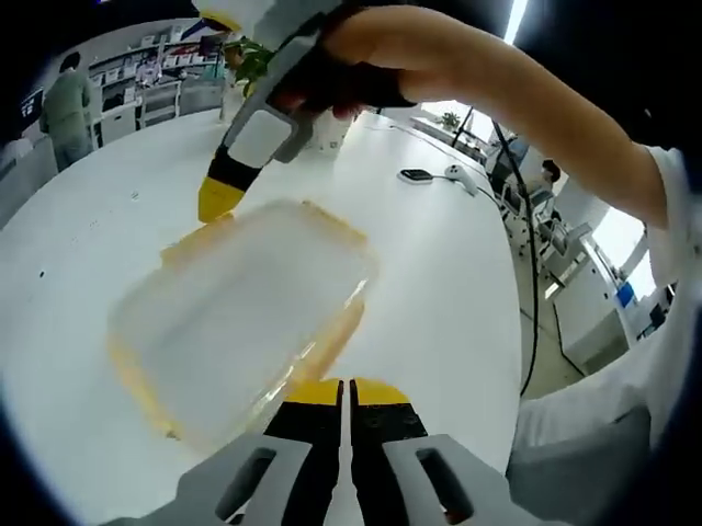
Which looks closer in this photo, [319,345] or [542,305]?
[319,345]

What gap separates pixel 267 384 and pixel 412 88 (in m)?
0.211

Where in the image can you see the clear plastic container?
(236,323)

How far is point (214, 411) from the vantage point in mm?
123

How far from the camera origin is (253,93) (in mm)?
72

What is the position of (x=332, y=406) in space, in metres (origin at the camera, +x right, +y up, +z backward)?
(-0.005, -0.055, -0.084)

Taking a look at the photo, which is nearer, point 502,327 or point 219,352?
point 219,352

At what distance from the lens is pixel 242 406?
0.438 ft

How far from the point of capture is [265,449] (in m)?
0.050

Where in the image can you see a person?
[68,93]

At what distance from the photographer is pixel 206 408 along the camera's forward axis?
122 mm

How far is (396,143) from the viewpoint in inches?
31.04

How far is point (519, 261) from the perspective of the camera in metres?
2.132

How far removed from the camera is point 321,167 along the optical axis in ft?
1.391

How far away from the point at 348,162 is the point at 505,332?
44.7 centimetres

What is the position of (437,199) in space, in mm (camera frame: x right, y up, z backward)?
(204, 162, -476)

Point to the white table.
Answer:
(439, 285)

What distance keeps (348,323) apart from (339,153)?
446 millimetres

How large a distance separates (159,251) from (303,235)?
174 millimetres

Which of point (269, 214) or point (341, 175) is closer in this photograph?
point (269, 214)
